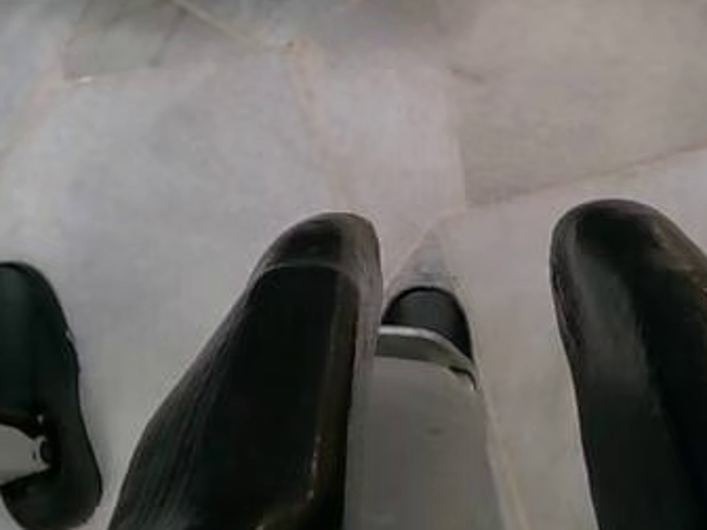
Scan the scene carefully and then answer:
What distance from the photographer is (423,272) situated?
654 millimetres

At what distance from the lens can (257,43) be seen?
25.69 inches

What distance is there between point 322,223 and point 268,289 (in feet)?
0.05

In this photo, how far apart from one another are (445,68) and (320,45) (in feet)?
0.32

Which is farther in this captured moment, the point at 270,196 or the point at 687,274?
the point at 270,196

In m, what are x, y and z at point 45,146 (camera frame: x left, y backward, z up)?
(0.234, -0.653, 0.092)

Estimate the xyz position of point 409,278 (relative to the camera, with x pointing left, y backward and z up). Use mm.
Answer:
(-43, -654, -9)

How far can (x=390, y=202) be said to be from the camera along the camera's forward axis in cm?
65.4

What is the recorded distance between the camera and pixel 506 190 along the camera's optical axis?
0.65 meters

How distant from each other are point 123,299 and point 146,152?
11.2 centimetres

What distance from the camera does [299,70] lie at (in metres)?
0.65

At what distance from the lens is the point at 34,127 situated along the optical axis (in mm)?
653

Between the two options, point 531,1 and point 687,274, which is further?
point 531,1

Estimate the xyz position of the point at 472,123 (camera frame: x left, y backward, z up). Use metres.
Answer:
(-0.093, -0.653, 0.111)

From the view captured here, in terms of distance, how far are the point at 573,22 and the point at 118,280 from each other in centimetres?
40.6

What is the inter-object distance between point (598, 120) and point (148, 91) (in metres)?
0.35

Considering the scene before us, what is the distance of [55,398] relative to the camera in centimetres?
63.4

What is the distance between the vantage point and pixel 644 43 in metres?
0.65

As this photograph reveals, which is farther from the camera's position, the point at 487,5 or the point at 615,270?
the point at 487,5

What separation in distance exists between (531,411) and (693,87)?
0.935ft

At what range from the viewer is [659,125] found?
0.65 m
